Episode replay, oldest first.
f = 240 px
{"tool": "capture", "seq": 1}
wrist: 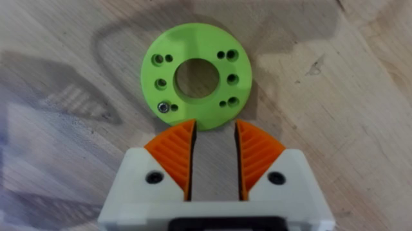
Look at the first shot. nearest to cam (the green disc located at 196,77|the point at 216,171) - The green disc located at 196,77
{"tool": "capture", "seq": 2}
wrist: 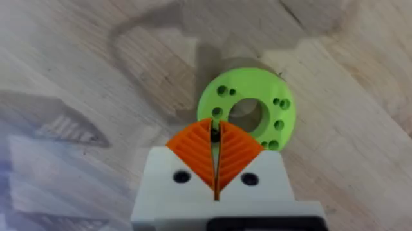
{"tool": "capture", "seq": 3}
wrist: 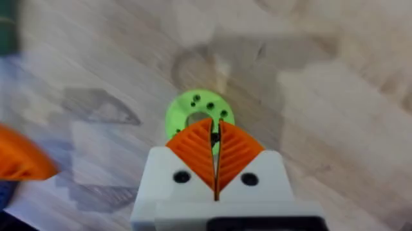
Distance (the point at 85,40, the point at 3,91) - 143 mm
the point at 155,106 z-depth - 314 mm
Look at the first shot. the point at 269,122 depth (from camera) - 224 mm
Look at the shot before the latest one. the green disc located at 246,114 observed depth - 234 mm
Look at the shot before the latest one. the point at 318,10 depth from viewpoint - 198 mm
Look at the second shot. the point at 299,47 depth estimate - 209 mm
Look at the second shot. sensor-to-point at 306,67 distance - 217 mm
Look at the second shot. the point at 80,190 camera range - 259 mm
